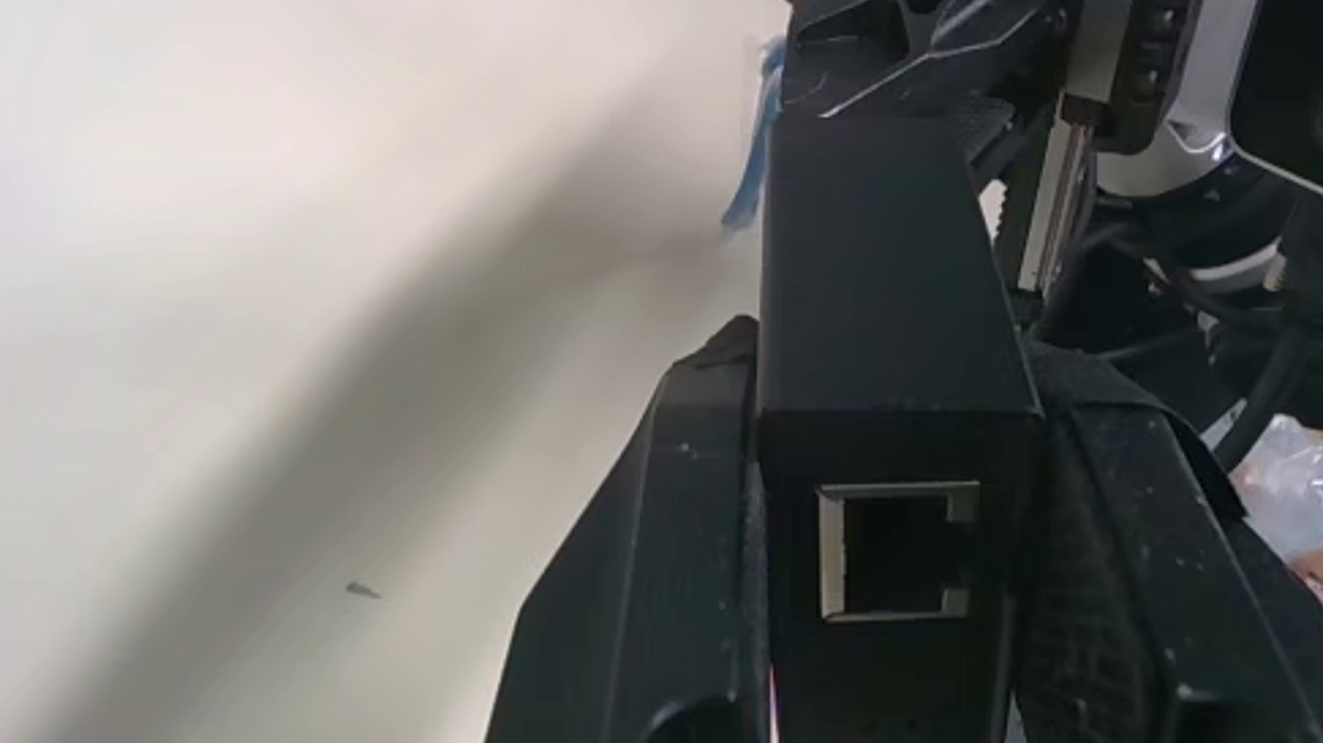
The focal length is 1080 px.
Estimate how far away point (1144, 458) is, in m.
0.07
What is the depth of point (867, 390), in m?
0.07
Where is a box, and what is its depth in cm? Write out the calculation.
Location: (891, 515)
Endpoints: (766, 488), (1035, 488)
Size in pixels = 1035 - 766 = 269 px
Physical size ~ 1.8 cm
Depth = focal length * physical size / size in pixels = 1080 * 1.8 / 269 = 7.2 cm
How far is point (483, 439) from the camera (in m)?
0.26
